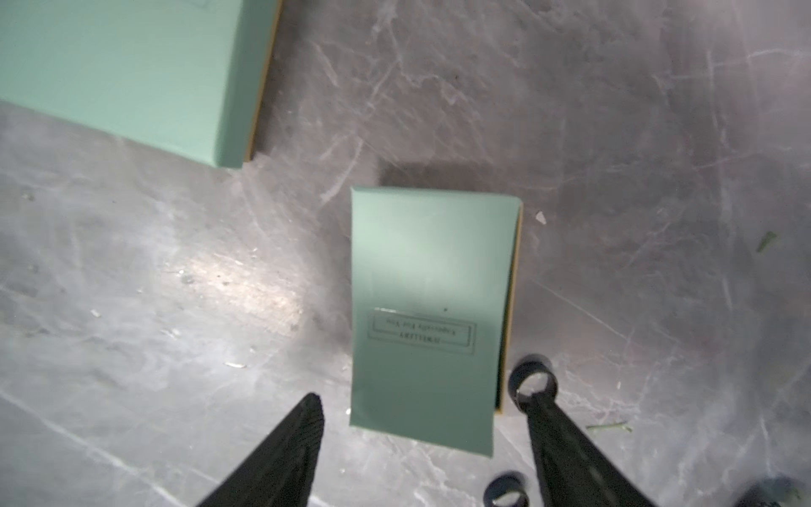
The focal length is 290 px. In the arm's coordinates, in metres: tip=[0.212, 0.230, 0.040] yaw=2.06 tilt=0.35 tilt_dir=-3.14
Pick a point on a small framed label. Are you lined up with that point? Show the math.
Small framed label: at (384, 319)
Going straight down, the gripper lands at: (419, 410)
Error right in the picture ≈ -0.010 m
Error up in the picture ≈ 0.029 m
Picture right, in the arm's axes = (cos(yaw), sin(yaw)) = (cos(2.06), sin(2.06)) = (-0.470, 0.883)
Picture up, in the arm's axes = (-sin(yaw), cos(yaw)) = (-0.883, -0.470)
Move = error right * picture right + error up * picture up = -0.010 * (-0.470, 0.883) + 0.029 * (-0.883, -0.470) = (-0.021, -0.022) m
Target = tip + move = (0.212, 0.230) + (-0.021, -0.022) = (0.191, 0.208) m
Length of the move = sqrt((-0.021)^2 + (-0.022)^2) = 0.030 m
Lined up (within 0.02 m)? 0.030 >= 0.02, so no
